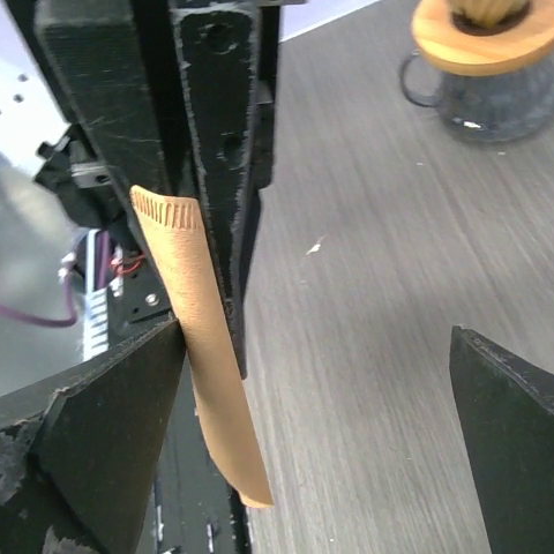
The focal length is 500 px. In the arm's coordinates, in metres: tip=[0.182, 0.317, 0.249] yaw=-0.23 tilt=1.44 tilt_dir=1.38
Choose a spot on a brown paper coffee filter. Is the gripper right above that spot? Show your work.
Brown paper coffee filter: pixel (169, 214)
Going straight down, the gripper lands at: (409, 478)
Gap right in the picture ≈ -0.034 m
Gap up in the picture ≈ 0.026 m
Picture right, in the arm's axes = (cos(yaw), sin(yaw)) = (cos(-0.23), sin(-0.23)) = (0.974, -0.228)
Picture up, in the arm's axes = (-sin(yaw), cos(yaw)) = (0.228, 0.974)
Move = gap right * picture right + gap up * picture up = -0.034 * (0.974, -0.228) + 0.026 * (0.228, 0.974) = (-0.027, 0.033) m
Target = tip + move = (0.182, 0.317) + (-0.027, 0.033) = (0.155, 0.350) m
Length of the move = sqrt((-0.027)^2 + 0.033^2) = 0.043 m
Lined up (within 0.02 m)? 0.043 >= 0.02, so no
